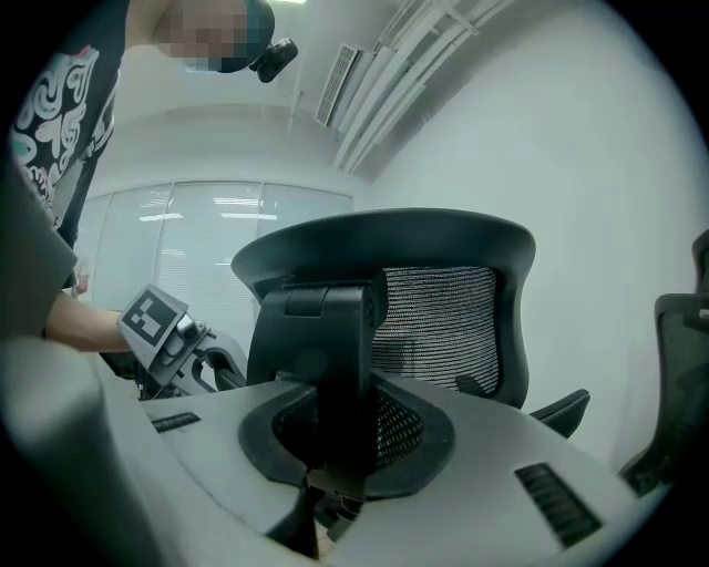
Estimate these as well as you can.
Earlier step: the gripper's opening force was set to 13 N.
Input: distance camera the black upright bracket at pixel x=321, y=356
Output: ~0.08 m
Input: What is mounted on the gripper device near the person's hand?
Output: A black-and-white square marker
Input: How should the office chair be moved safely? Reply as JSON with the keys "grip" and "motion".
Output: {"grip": "hold the firm frame of the backrest, not the mesh", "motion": "push or pull slowly and steadily"}
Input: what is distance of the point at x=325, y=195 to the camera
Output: ~1.84 m
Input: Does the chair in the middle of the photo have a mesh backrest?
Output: Yes, its backrest is made of mesh.
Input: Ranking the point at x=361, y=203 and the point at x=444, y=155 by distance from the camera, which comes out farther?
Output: the point at x=361, y=203
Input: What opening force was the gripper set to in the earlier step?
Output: 13 N
